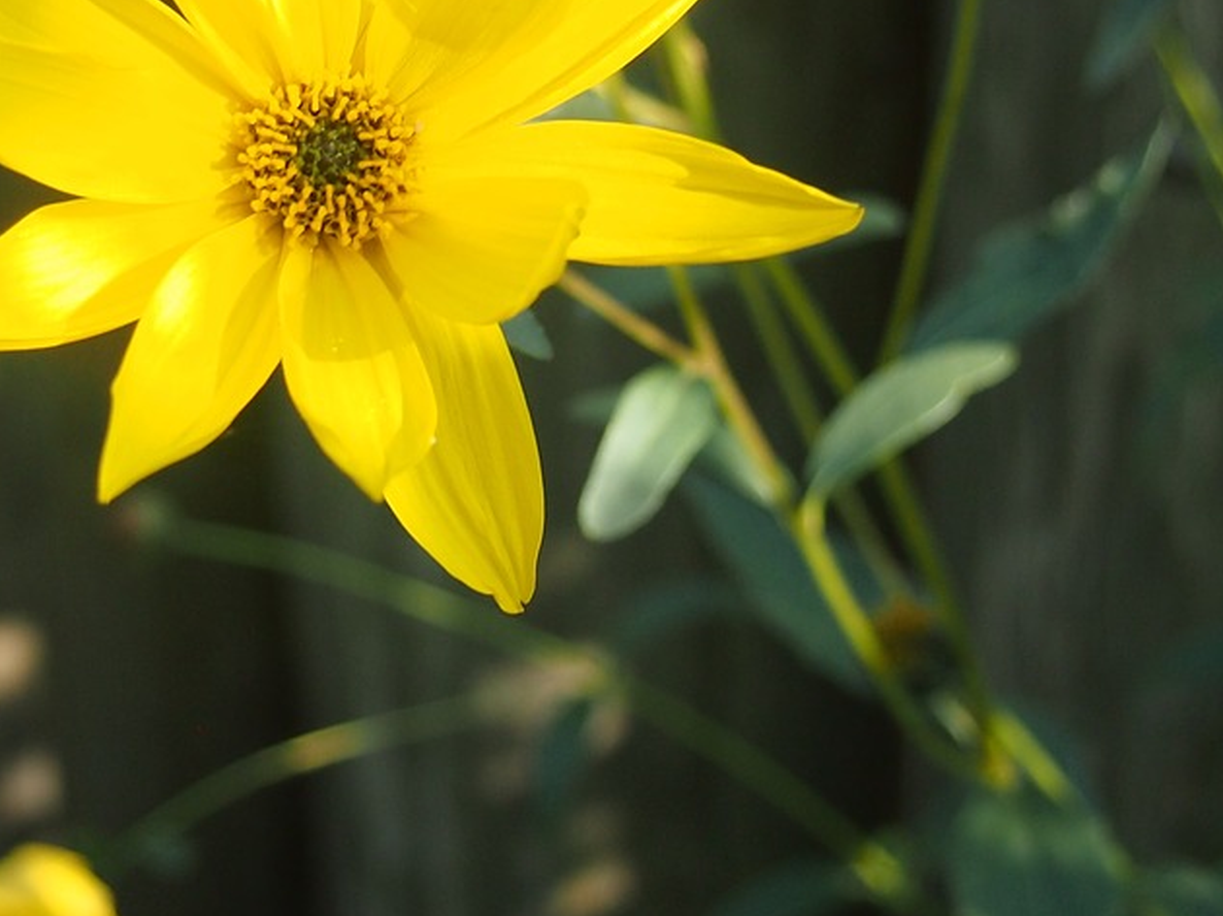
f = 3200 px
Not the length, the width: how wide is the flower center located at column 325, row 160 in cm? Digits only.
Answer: 1.3
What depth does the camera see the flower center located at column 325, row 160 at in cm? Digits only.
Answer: 23.7
